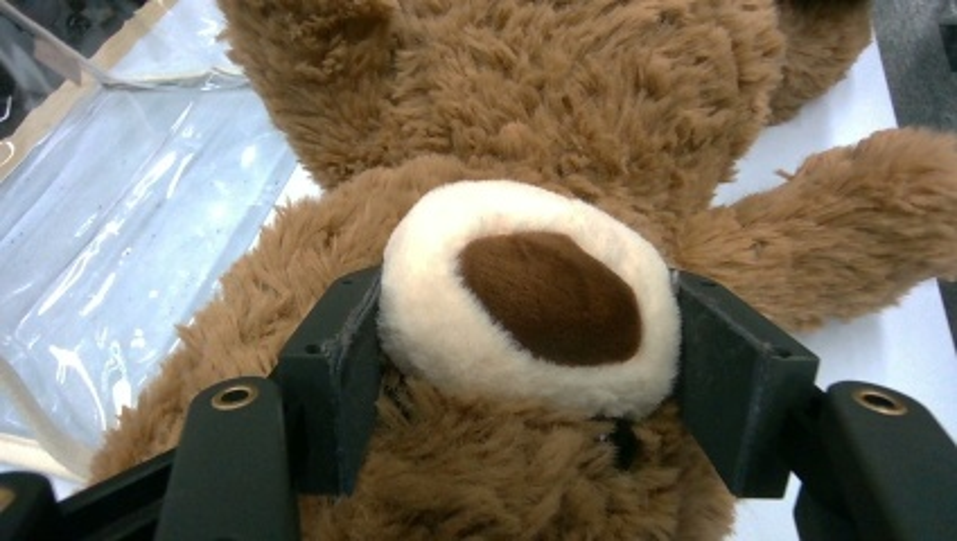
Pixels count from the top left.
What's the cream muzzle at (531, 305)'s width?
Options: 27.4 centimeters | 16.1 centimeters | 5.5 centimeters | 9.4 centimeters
5.5 centimeters
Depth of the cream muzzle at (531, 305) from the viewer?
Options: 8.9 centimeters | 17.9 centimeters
8.9 centimeters
